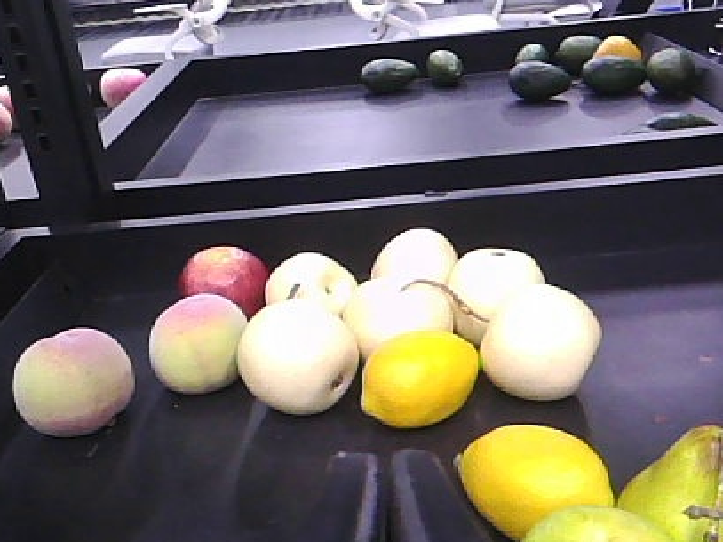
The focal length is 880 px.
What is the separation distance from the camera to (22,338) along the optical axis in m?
0.777

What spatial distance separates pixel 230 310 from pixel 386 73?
0.901 metres

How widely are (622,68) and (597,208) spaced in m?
0.604

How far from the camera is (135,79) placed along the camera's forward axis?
155.8 centimetres

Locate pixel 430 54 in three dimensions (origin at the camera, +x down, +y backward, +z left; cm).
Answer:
(-38.9, -158.9, -12.4)

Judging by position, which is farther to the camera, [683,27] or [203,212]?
[683,27]

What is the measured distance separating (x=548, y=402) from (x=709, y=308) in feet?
0.649

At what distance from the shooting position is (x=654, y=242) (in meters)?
0.844

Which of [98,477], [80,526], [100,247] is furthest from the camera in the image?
[100,247]

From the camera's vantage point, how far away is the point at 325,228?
33.18 inches

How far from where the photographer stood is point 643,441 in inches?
22.36

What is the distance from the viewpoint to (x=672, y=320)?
0.713 m

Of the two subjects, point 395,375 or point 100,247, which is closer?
point 395,375

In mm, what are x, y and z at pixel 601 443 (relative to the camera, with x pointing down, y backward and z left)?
(113, -571, -157)

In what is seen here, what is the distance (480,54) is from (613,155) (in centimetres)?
72.5

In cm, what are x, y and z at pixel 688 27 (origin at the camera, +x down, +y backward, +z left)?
(-43.0, -156.4, -57.7)

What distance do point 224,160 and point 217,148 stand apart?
0.069 m

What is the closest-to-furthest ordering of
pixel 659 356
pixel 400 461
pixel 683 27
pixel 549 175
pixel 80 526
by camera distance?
pixel 400 461 < pixel 80 526 < pixel 659 356 < pixel 549 175 < pixel 683 27

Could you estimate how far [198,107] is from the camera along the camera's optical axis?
1571 mm

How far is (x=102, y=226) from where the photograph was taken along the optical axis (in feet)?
2.815

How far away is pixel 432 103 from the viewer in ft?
4.700

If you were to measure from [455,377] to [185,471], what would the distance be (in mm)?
194

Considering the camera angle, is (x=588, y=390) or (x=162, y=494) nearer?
(x=162, y=494)
